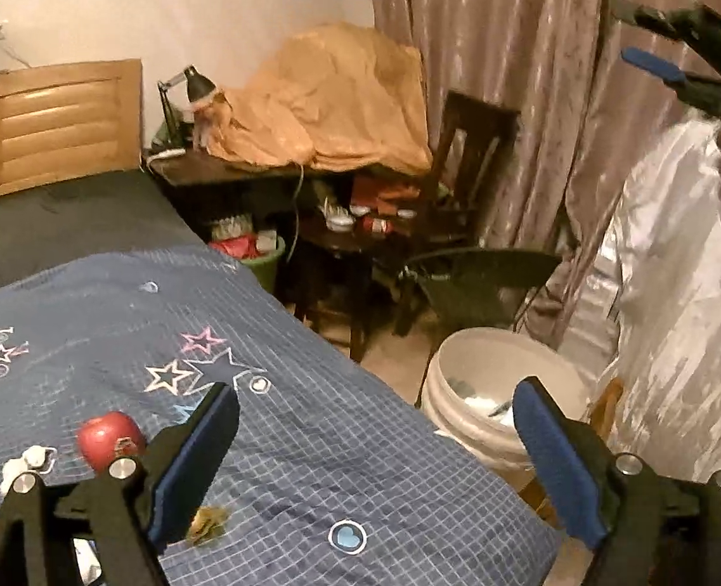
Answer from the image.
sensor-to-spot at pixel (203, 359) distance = 52.9cm.
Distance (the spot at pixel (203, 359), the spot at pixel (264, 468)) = 21.4cm.
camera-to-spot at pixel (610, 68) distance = 100.4cm.
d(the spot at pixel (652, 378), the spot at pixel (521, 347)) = 30.9cm.
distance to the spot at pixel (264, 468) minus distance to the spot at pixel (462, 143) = -93.2cm.
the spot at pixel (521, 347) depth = 63.8cm.
